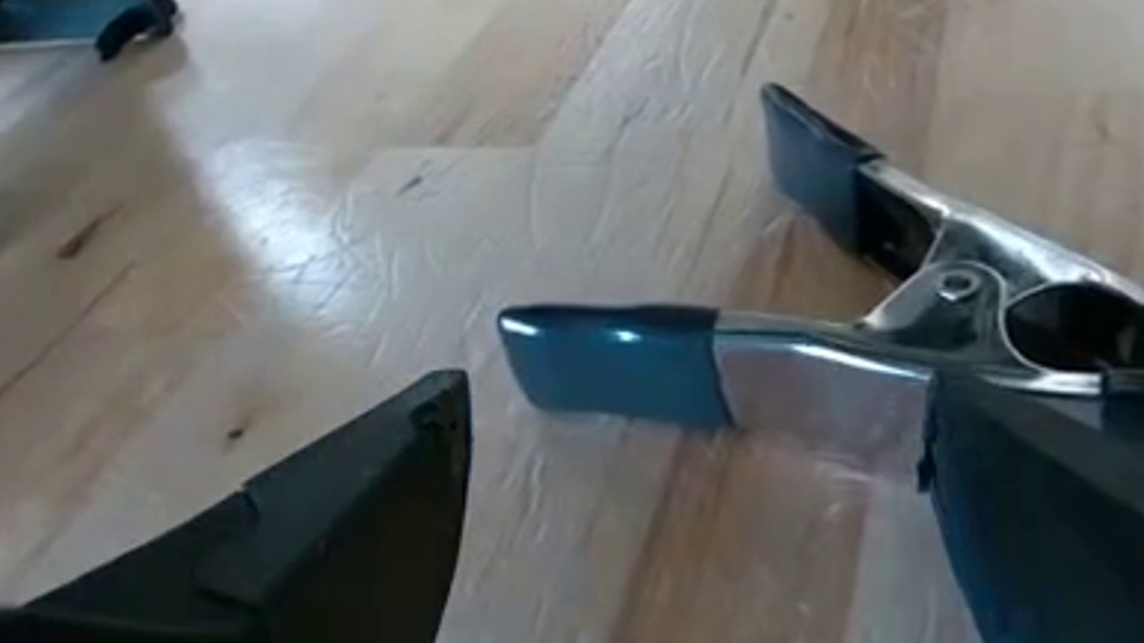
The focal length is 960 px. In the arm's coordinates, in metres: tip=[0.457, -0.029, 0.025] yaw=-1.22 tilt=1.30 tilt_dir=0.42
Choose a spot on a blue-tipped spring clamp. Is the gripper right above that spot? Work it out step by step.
Blue-tipped spring clamp: at (943, 330)
Spot straight below the gripper: (752, 574)
Error right in the image ~ 0.031 m
Error up in the image ~ 0.017 m
Image right, in the arm's axes = (cos(yaw), sin(yaw)) = (cos(-1.22), sin(-1.22)) = (0.344, -0.939)
Image up, in the arm's axes = (-sin(yaw), cos(yaw)) = (0.939, 0.344)
Move = error right * image right + error up * image up = 0.031 * (0.344, -0.939) + 0.017 * (0.939, 0.344) = (0.027, -0.023) m
Target = tip + move = (0.457, -0.029) + (0.027, -0.023) = (0.484, -0.052) m
Length of the move = sqrt(0.027**2 + (-0.023)**2) = 0.035 m
Lined up (within 0.02 m)? 0.035 >= 0.02, so no
